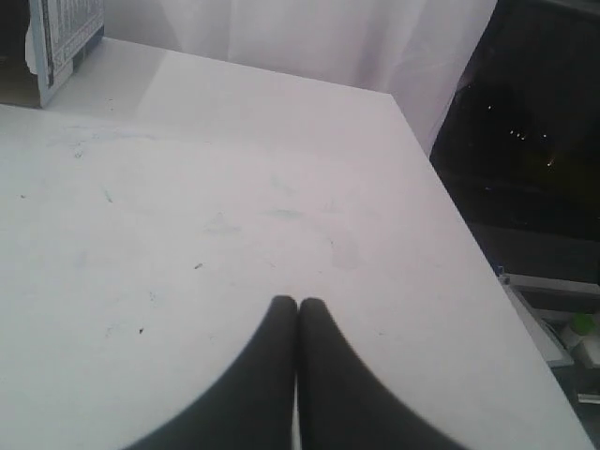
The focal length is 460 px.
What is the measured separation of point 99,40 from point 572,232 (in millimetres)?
1377

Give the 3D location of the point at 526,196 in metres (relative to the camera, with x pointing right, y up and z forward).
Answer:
(0.670, 0.024, 1.371)

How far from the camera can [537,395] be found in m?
0.311

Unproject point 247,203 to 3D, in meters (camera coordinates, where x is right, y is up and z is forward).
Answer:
(-0.047, 0.000, 0.421)

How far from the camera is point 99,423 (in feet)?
0.786

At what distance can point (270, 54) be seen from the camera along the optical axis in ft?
2.405

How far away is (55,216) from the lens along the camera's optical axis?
14.09 inches

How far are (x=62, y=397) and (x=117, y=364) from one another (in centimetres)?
3.1

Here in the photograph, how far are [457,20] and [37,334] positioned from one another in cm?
71.1

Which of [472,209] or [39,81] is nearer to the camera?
[39,81]

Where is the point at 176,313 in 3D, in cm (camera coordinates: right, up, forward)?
(-8.0, -7.2, 30.5)

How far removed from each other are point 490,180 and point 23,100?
1.197m

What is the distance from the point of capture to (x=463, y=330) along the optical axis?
346 millimetres

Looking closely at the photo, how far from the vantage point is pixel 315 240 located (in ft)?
1.305

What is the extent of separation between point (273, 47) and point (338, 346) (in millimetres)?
695

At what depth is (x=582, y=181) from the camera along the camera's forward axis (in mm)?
1349

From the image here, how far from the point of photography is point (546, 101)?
1177 millimetres

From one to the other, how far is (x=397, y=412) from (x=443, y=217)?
423mm

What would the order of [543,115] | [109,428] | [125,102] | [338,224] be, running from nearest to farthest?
[109,428] < [338,224] < [125,102] < [543,115]

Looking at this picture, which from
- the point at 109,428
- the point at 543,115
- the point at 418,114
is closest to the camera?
the point at 109,428

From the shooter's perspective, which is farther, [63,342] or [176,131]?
[176,131]

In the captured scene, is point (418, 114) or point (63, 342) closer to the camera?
point (63, 342)

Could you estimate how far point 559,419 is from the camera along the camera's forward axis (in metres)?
0.298
